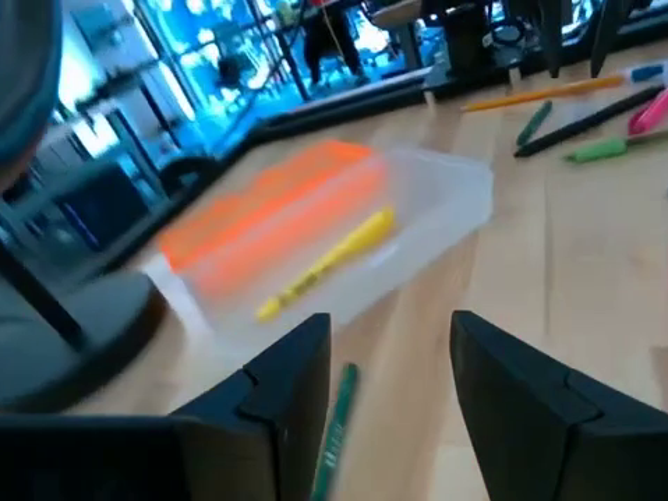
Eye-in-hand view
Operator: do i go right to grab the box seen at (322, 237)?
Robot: No.
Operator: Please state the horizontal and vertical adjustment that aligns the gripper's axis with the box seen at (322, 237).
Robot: Left by 3.6 centimeters; down by 6.1 centimeters.
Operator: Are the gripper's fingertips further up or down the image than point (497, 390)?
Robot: Up.
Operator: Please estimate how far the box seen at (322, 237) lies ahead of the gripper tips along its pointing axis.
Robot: 27.0 centimeters.
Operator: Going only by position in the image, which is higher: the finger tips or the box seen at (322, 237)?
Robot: The box seen at (322, 237).
